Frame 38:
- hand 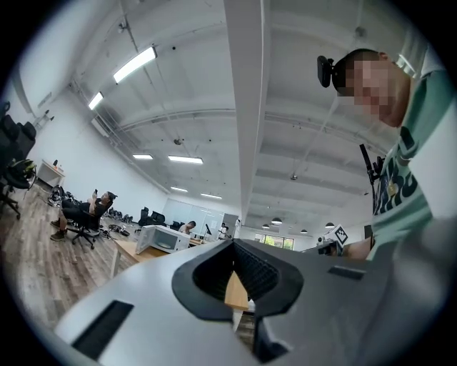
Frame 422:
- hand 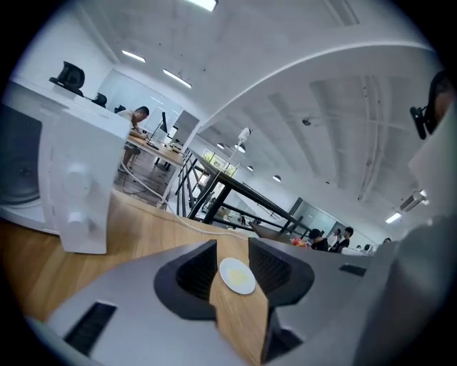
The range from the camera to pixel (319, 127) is 2.4 meters.
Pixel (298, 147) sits 4.0 meters from the camera.
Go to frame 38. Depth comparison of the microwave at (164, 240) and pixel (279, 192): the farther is pixel (279, 192).
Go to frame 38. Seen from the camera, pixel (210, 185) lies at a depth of 6.7 meters.
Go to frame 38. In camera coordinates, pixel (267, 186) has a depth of 4.9 meters.
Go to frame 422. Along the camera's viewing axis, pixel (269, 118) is 3.6 meters out.
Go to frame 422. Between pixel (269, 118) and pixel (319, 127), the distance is 1.8 meters.
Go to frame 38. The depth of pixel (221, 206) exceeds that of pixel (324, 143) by 4.2 meters.
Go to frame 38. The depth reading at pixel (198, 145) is 3.6 meters.
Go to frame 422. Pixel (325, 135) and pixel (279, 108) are 1.7 meters apart.
